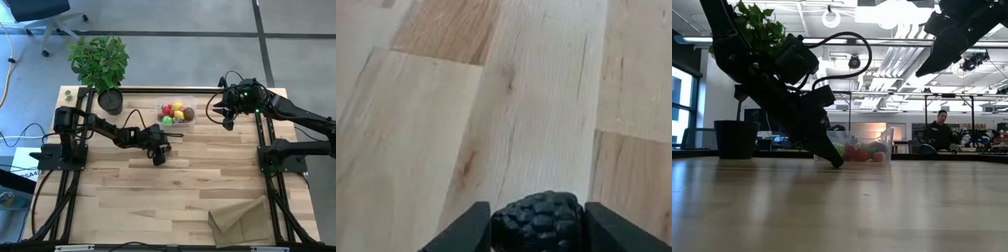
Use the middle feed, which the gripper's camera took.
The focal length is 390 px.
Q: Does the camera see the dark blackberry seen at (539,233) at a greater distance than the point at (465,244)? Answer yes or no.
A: Yes
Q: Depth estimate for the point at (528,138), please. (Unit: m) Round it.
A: 0.13 m
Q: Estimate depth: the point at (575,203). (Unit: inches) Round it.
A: 4 in
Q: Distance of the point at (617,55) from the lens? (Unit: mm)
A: 153 mm
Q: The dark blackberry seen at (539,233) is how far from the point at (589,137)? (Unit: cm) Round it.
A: 5 cm
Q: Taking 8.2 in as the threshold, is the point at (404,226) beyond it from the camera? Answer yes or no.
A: No
